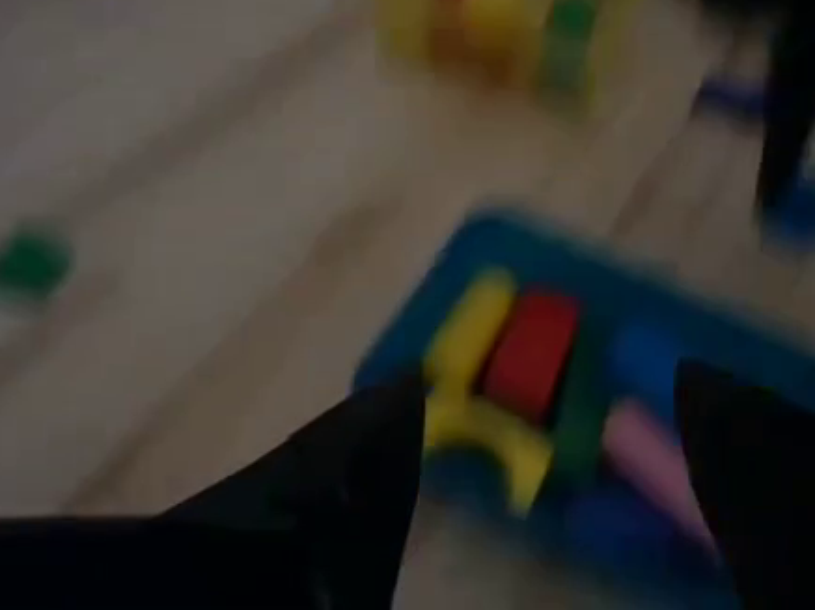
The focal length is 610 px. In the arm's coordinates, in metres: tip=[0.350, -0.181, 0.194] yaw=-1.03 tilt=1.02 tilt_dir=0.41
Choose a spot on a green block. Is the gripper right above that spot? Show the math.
Green block: at (28, 265)
Spot straight below the gripper: (434, 593)
Gap right in the picture ≈ -0.229 m
Gap up in the picture ≈ 0.150 m
Picture right, in the arm's axes = (cos(yaw), sin(yaw)) = (cos(-1.03), sin(-1.03)) = (0.515, -0.857)
Picture up, in the arm's axes = (-sin(yaw), cos(yaw)) = (0.857, 0.515)
Move = gap right × picture right + gap up × picture up = -0.229 × (0.515, -0.857) + 0.150 × (0.857, 0.515) = (0.011, 0.274) m
Goal = tip + move = (0.350, -0.181) + (0.011, 0.274) = (0.361, 0.093) m
Distance to move = √(0.011² + 0.274²) = 0.274 m
Lined up (within 0.02 m)? 0.274 ≥ 0.02, so no
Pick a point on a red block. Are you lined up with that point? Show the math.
Red block: at (528, 357)
Spot straight below the gripper: (434, 593)
Gap right in the picture ≈ 0.034 m
Gap up in the picture ≈ 0.095 m
Picture right, in the arm's axes = (cos(yaw), sin(yaw)) = (cos(-1.03), sin(-1.03)) = (0.515, -0.857)
Picture up, in the arm's axes = (-sin(yaw), cos(yaw)) = (0.857, 0.515)
Move = gap right × picture right + gap up × picture up = 0.034 × (0.515, -0.857) + 0.095 × (0.857, 0.515) = (0.099, 0.020) m
Goal = tip + move = (0.350, -0.181) + (0.099, 0.020) = (0.449, -0.161) m
Distance to move = √(0.099² + 0.020²) = 0.101 m
Lined up (within 0.02 m)? 0.101 ≥ 0.02, so no
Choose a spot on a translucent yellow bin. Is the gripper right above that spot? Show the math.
Translucent yellow bin: at (500, 10)
Spot straight below the gripper: (434, 593)
Gap right in the picture ≈ 0.014 m
Gap up in the picture ≈ 0.352 m
Picture right, in the arm's axes = (cos(yaw), sin(yaw)) = (cos(-1.03), sin(-1.03)) = (0.515, -0.857)
Picture up, in the arm's axes = (-sin(yaw), cos(yaw)) = (0.857, 0.515)
Move = gap right × picture right + gap up × picture up = 0.014 × (0.515, -0.857) + 0.352 × (0.857, 0.515) = (0.309, 0.169) m
Goal = tip + move = (0.350, -0.181) + (0.309, 0.169) = (0.659, -0.012) m
Distance to move = √(0.309² + 0.169²) = 0.352 m
Lined up (within 0.02 m)? 0.352 ≥ 0.02, so no
